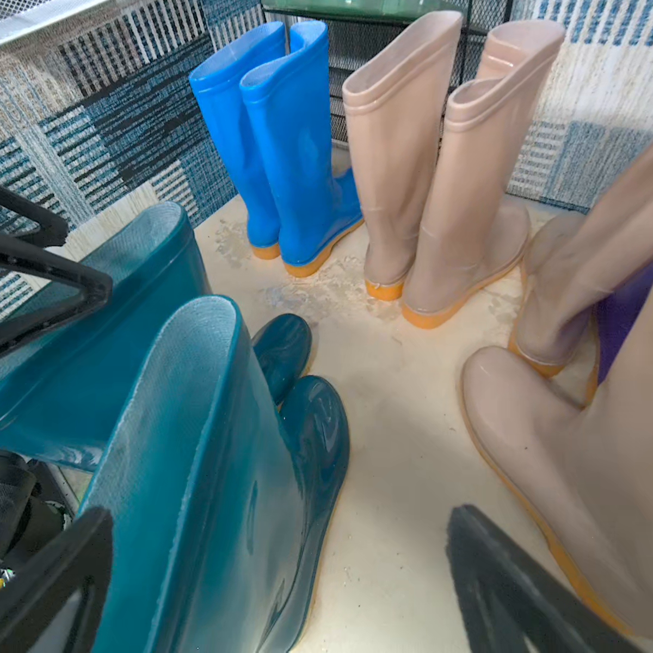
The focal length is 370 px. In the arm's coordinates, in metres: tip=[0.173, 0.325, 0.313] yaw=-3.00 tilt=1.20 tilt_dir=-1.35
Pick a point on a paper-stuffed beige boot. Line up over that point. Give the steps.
Paper-stuffed beige boot: pixel (393, 93)
Going straight down, the gripper lands at: (347, 633)
Error right in the image ≈ 0.094 m
Error up in the image ≈ 0.341 m
Image right, in the arm's axes = (cos(yaw), sin(yaw)) = (cos(-3.00), sin(-3.00)) = (-0.990, -0.141)
Image up, in the arm's axes = (-sin(yaw), cos(yaw)) = (0.141, -0.990)
Move = error right · image right + error up · image up = 0.094 · (-0.990, -0.141) + 0.341 · (0.141, -0.990) = (-0.045, -0.351) m
Target = tip + move = (0.173, 0.325) + (-0.045, -0.351) = (0.128, -0.026) m
Length of the move = √((-0.045)² + (-0.351)²) = 0.354 m
Lined up to begin with (within 0.02 m)? 0.354 ≥ 0.02, so no
